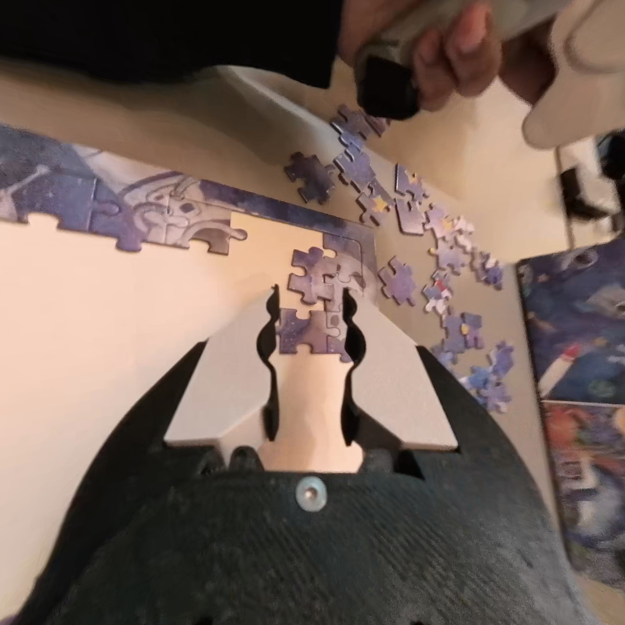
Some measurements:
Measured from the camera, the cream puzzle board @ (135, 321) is 124 millimeters away.
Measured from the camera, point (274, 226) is 165 millimeters away.
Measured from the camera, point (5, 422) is 100 millimeters away.
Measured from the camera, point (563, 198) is 389 millimeters away.
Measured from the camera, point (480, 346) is 240 millimeters away.
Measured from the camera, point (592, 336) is 247 millimeters away.
